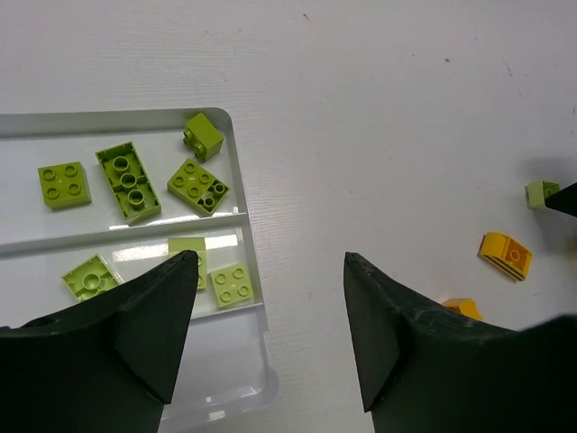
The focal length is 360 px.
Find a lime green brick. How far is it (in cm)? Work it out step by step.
Position in the image: (63, 182)
Opposite edges: (60, 164), (68, 207)
Size in the image = sqrt((68 - 60)^2 + (207 - 164)^2) = 44 px
True size ≈ 3.6 cm
Depth = focal length * true size / size in the image = 360 * 3.6 / 44 = 29.5 cm
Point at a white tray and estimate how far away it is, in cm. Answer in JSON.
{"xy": [227, 379], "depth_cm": 31.0}
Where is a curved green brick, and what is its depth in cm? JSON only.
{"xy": [203, 137], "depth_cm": 31.9}
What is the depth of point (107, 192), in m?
0.315
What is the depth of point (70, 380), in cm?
6.2
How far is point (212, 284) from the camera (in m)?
0.323
